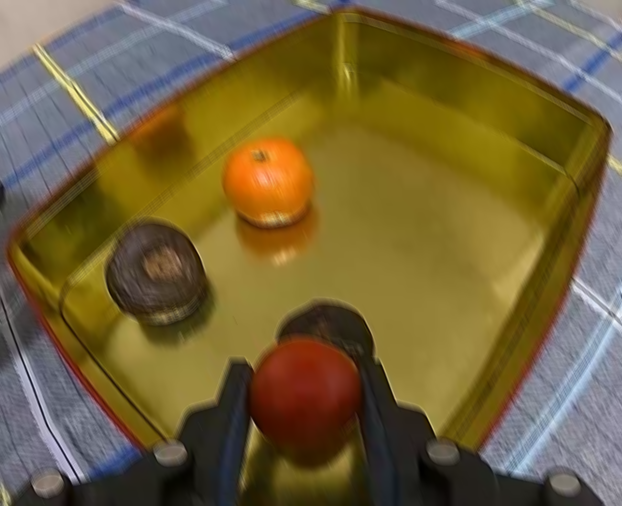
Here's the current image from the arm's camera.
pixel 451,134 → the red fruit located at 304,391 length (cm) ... 18.3
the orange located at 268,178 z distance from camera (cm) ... 17.0
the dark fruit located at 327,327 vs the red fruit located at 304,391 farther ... dark fruit
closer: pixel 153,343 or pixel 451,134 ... pixel 153,343
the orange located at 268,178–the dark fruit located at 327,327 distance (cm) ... 6.8
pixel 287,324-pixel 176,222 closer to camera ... pixel 287,324
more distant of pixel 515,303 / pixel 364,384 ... pixel 515,303
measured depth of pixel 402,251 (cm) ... 18.3
